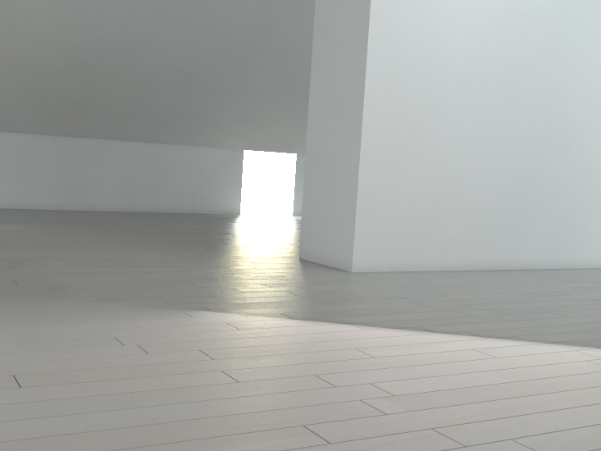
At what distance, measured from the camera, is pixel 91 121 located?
28.5ft

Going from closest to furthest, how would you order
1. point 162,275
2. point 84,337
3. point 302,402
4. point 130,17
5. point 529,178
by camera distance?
point 302,402, point 84,337, point 162,275, point 529,178, point 130,17

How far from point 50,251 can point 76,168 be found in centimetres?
416

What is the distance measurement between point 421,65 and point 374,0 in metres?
0.56

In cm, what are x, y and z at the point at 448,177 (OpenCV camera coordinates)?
(106, -34, 527)

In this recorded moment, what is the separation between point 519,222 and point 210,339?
358cm

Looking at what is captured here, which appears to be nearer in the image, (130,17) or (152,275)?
(152,275)

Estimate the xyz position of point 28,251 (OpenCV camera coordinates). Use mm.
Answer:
(-1867, 177, 4899)

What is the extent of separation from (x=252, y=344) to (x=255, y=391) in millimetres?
572

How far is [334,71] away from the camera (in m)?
5.15

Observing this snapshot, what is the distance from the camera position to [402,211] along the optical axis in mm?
5092

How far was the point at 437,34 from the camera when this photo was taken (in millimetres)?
5097

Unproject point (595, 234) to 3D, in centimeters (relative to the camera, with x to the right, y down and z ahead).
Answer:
(244, 7, 614)

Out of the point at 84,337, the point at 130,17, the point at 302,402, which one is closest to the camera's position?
the point at 302,402

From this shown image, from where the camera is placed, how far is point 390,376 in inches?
95.5

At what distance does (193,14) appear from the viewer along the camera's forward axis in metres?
7.62

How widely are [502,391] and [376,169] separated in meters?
2.75

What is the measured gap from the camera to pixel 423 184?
5.17 meters

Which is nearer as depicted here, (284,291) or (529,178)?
(284,291)

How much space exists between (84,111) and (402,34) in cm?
481

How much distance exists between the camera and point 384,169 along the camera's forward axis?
16.3 feet

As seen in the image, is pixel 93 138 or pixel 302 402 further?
pixel 93 138

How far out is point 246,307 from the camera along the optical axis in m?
3.43
